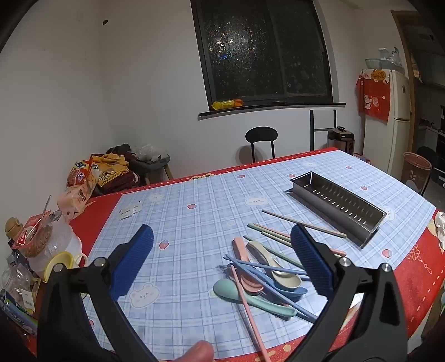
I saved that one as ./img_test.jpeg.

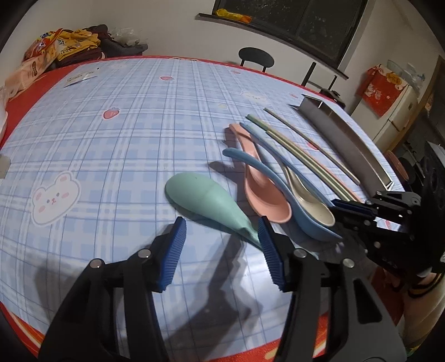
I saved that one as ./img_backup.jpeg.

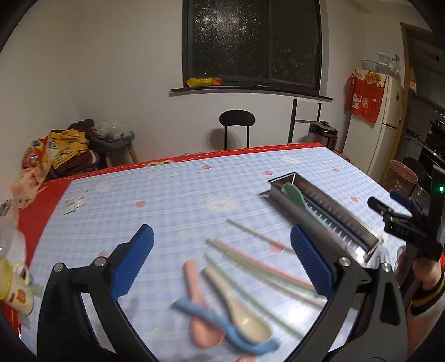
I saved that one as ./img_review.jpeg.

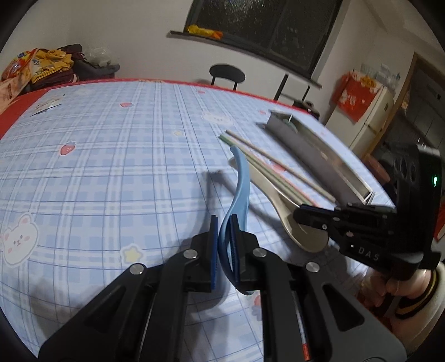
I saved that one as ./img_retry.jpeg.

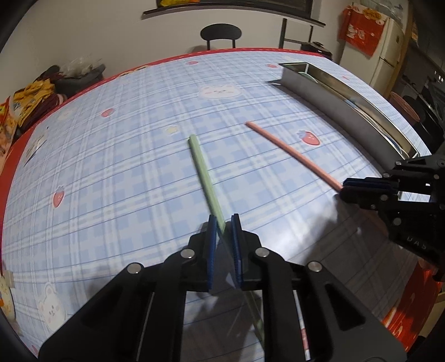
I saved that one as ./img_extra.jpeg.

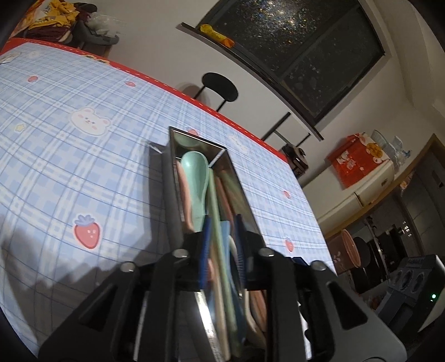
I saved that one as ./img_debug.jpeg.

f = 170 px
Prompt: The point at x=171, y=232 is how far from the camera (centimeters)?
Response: 15.1

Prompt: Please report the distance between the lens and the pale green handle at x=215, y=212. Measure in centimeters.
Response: 18.9

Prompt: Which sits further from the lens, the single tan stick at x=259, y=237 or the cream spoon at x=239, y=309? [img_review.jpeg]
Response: single tan stick

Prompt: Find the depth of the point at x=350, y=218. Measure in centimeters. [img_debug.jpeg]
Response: 154.9

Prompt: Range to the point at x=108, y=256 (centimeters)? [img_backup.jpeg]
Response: 9.5

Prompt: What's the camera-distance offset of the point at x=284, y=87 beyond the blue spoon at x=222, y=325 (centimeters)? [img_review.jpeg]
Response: 119.9

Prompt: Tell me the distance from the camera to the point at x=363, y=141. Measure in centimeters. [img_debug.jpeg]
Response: 127.6

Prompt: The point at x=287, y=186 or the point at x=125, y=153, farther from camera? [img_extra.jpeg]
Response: point at x=125, y=153

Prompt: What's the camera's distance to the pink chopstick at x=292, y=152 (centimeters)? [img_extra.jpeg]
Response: 16.8

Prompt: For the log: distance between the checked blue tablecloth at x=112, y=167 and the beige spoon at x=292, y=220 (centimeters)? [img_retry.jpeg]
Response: 21.2

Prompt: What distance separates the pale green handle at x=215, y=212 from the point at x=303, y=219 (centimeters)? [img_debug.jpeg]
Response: 28.9

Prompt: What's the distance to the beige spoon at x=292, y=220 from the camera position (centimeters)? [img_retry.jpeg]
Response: 17.4

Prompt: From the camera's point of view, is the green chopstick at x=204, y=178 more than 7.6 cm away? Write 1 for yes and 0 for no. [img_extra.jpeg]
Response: 1

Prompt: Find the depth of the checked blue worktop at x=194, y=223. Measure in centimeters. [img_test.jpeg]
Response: 43.1

